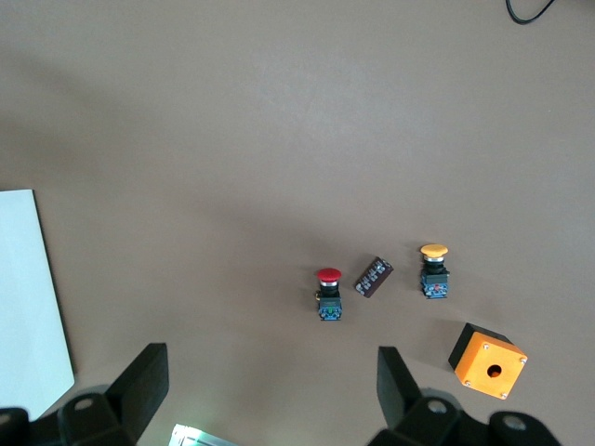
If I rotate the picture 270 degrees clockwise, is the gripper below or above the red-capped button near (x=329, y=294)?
Below
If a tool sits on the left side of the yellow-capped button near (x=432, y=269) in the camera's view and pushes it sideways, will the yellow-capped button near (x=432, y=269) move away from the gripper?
Yes
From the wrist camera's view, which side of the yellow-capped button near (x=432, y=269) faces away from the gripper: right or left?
Right
